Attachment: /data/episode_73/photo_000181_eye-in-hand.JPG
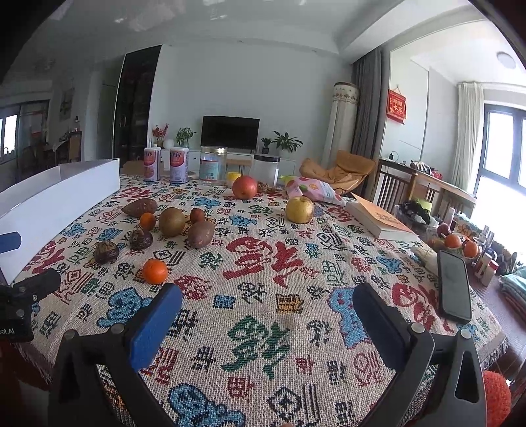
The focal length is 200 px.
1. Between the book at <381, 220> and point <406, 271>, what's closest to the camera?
point <406, 271>
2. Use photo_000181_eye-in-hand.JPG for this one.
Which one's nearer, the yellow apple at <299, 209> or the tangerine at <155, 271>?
the tangerine
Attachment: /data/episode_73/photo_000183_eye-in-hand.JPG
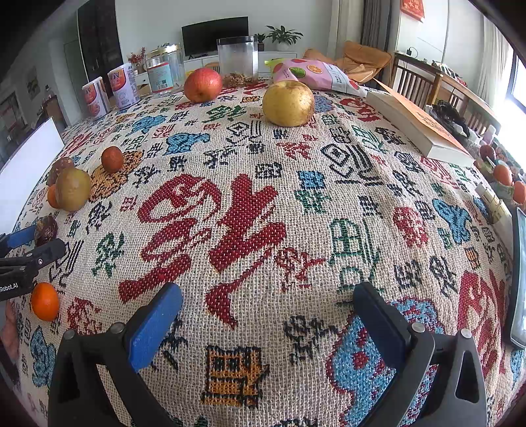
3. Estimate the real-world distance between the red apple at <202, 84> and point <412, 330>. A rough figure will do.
15 inches
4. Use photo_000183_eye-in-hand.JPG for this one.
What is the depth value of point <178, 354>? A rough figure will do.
3 inches
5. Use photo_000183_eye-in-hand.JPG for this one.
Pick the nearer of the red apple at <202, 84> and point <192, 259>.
point <192, 259>
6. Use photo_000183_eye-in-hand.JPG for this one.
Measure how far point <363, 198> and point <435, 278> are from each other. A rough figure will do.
4 inches
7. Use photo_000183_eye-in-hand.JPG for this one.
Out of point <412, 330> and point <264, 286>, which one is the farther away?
point <264, 286>
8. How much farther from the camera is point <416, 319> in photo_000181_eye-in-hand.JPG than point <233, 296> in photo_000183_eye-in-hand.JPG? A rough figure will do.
4 inches
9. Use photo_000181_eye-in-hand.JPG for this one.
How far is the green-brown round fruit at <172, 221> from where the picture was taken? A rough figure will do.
12 inches
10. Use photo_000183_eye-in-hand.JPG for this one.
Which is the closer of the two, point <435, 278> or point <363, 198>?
point <435, 278>
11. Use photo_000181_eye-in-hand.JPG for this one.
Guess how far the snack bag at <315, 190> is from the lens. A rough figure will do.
24 inches
